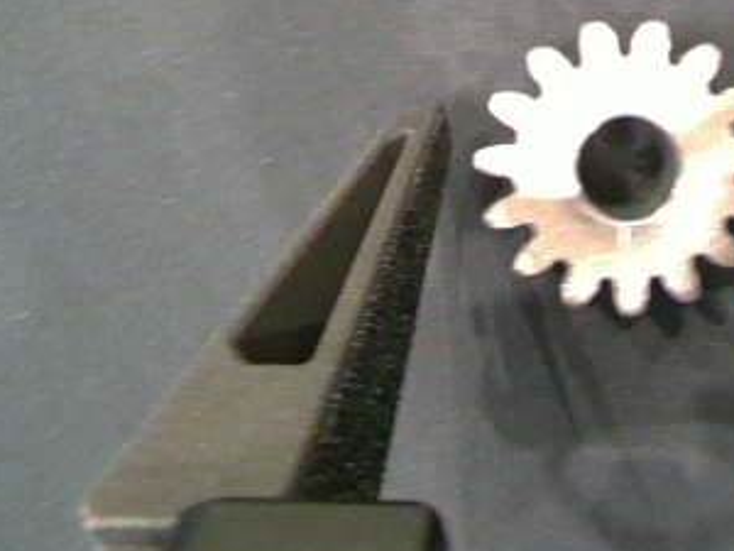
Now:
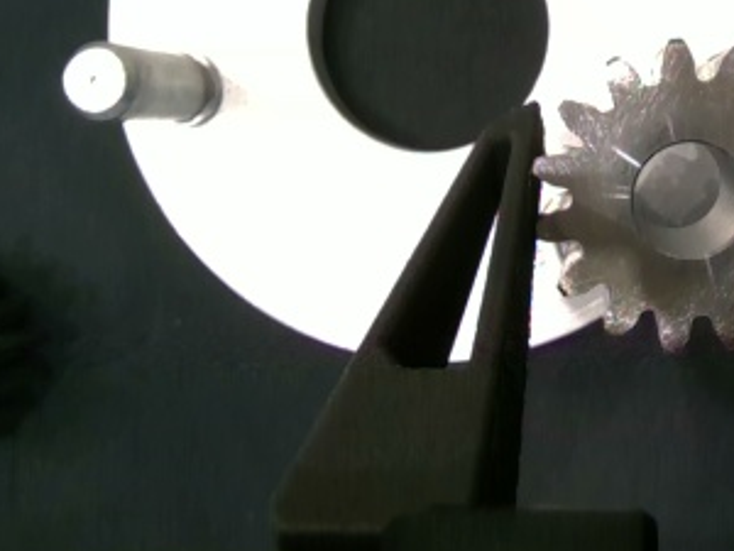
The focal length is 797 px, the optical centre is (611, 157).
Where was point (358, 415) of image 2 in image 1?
on the gripper
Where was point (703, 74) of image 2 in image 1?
moved
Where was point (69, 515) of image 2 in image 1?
out of view
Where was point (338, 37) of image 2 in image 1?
out of view
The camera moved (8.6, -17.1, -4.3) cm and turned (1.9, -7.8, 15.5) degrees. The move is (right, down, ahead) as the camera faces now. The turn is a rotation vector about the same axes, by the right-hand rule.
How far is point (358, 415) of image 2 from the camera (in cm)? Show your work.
Same point in image 1: it moves with the camera, so can't triangulate
Depth by eye ≈ 7.2 cm
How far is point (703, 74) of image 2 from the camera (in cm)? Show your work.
Same point in image 1: it moved, so can't triangulate
Depth by eye ≈ 10.8 cm
